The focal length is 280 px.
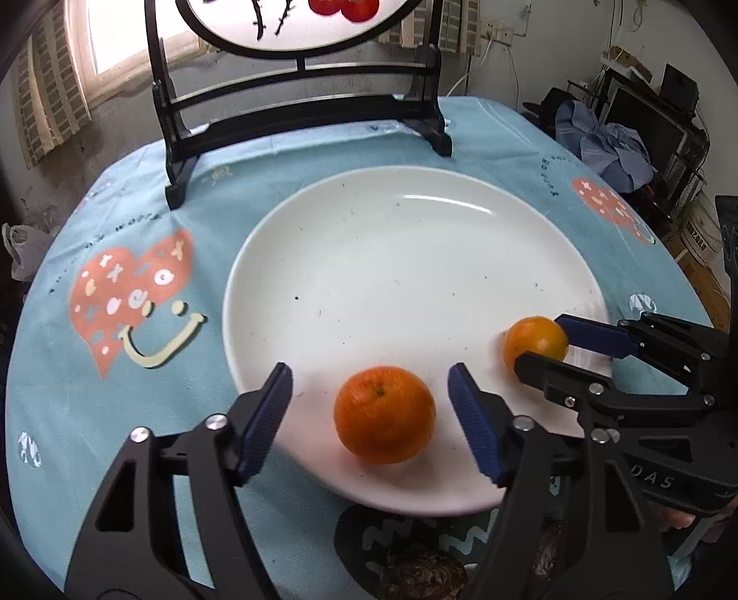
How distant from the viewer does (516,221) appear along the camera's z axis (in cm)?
21.9

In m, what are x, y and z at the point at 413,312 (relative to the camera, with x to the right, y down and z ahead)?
(0.029, 0.013, 0.182)

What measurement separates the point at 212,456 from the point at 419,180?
0.25 metres

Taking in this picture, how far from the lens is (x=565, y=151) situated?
0.38 m

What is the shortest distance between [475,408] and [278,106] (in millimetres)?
364

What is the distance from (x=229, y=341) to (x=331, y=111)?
0.31 metres

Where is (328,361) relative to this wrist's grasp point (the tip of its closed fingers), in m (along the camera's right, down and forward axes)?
(-0.023, 0.004, 0.028)

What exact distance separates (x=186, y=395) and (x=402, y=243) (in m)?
0.19

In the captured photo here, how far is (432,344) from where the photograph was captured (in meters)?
0.17

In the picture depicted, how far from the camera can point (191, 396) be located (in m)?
0.14

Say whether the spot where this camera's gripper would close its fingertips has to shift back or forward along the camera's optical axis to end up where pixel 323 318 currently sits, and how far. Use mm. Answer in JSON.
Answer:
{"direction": "forward", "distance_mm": 45}

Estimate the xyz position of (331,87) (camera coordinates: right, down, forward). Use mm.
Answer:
(-126, -687, 761)

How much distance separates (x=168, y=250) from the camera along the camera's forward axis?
20.7 cm

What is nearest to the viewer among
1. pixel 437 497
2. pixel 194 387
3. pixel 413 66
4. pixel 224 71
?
pixel 437 497

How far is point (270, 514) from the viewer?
0.350ft

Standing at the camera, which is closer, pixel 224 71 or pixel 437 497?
pixel 437 497

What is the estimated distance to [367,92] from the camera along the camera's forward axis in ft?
2.66

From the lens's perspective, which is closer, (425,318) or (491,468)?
(491,468)

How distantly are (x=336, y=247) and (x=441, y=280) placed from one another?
8.1 centimetres

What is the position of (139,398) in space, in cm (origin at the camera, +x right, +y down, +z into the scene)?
(-15.2, 7.0, 13.2)

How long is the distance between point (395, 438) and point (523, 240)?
19.6 cm

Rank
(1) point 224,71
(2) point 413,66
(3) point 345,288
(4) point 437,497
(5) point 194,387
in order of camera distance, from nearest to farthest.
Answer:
(4) point 437,497
(5) point 194,387
(3) point 345,288
(2) point 413,66
(1) point 224,71

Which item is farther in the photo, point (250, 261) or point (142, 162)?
point (142, 162)

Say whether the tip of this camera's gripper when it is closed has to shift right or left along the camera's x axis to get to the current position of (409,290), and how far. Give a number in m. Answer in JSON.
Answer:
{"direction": "right", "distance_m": 0.028}

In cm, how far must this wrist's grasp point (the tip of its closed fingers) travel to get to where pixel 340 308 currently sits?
5.9

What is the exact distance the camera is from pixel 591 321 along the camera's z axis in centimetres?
13.0

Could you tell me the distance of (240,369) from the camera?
124mm
